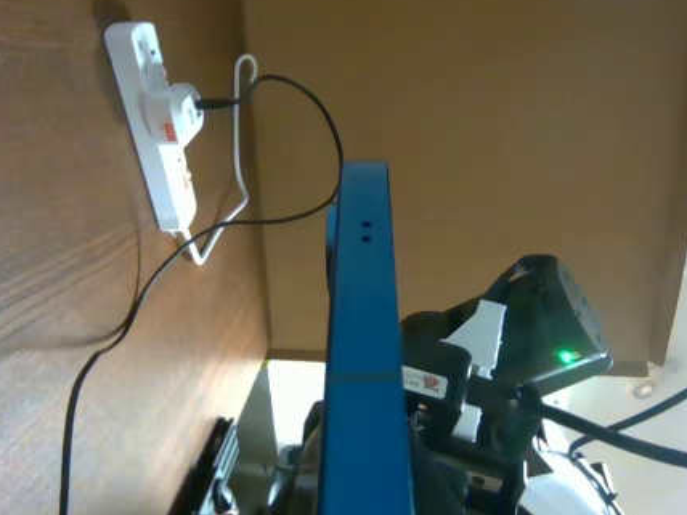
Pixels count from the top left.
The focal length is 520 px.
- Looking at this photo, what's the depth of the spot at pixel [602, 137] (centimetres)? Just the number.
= 86.2
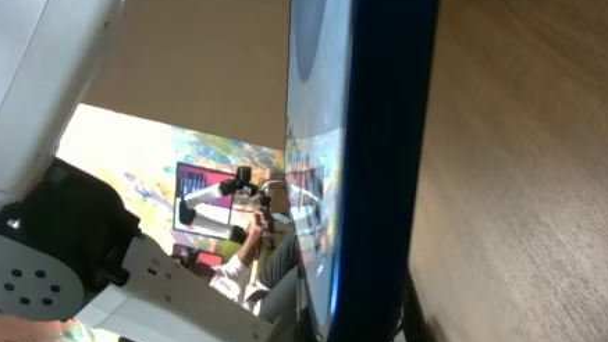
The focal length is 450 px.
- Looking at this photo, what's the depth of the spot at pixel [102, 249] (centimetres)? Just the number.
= 31.3
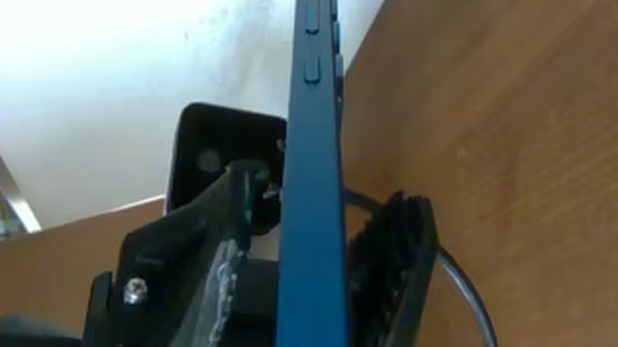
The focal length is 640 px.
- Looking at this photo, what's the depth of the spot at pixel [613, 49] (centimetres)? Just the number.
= 36.0
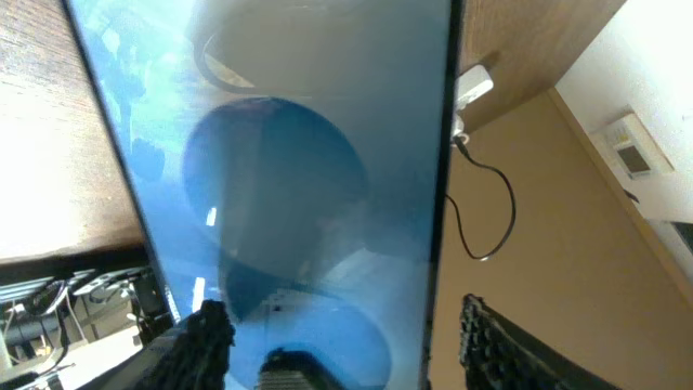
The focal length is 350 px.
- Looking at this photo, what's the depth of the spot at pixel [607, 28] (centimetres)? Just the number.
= 55.4
